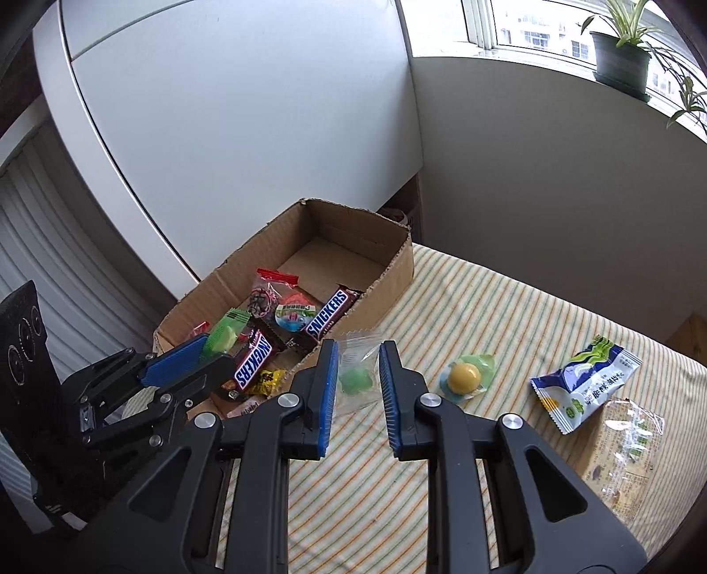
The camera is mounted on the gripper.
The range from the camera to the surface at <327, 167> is 44.5cm.
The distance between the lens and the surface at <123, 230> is 21.8cm.
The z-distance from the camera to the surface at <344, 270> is 31.5cm.
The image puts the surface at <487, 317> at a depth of 23.7cm.
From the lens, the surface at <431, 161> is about 67.0cm away.
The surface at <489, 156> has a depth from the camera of 54.5cm.
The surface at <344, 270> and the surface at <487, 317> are 16.6cm apart.
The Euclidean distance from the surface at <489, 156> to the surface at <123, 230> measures 70.7cm.
